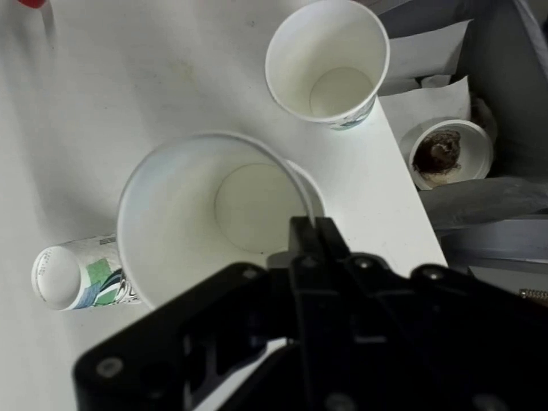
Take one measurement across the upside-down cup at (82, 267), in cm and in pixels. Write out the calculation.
Physical size: about 6.3 cm
Endpoints: (79, 240), (88, 307)
Size in the image = sqrt((88 - 79)^2 + (307 - 240)^2) = 68 px
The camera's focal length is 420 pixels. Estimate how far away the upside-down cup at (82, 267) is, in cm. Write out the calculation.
Distance from the camera = focal length * physical size / size in the image = 420 * 6.3 / 68 = 38.9 cm
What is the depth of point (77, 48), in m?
0.52
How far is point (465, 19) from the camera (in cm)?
72.1
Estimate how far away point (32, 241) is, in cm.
53.8
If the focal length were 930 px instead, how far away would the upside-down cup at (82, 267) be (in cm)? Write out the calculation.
Distance from the camera = focal length * physical size / size in the image = 930 * 6.3 / 68 = 86.2 cm
